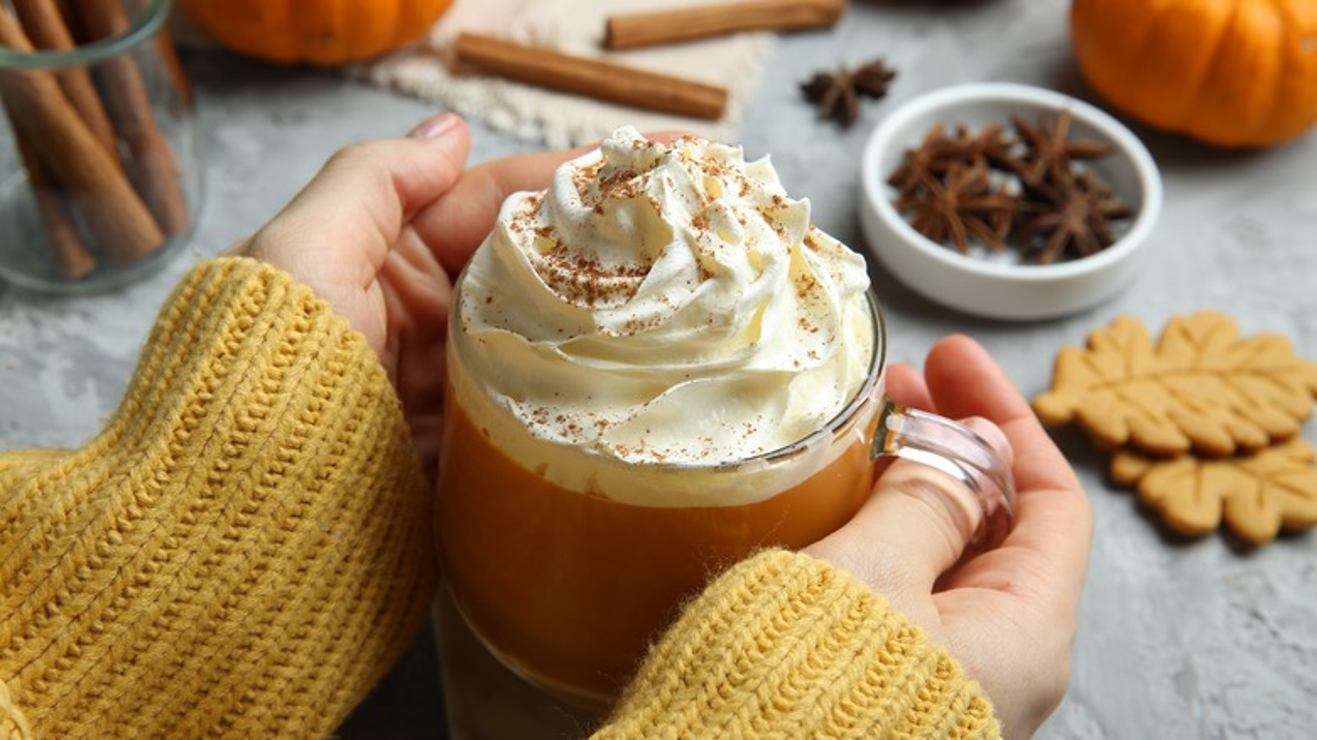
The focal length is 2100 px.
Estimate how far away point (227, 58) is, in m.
0.669
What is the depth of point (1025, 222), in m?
0.618
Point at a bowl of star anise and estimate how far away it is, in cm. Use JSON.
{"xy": [1008, 198], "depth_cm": 61.5}
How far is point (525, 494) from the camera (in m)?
0.417
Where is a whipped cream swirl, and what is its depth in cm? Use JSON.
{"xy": [662, 310], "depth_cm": 39.9}
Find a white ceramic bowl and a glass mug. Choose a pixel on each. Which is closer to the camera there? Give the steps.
White ceramic bowl: at (1005, 269), depth: about 58.4 cm
Glass mug: at (659, 558), depth: about 41.6 cm
Comparison: 41.6 < 58.4
Closer to the camera: glass mug
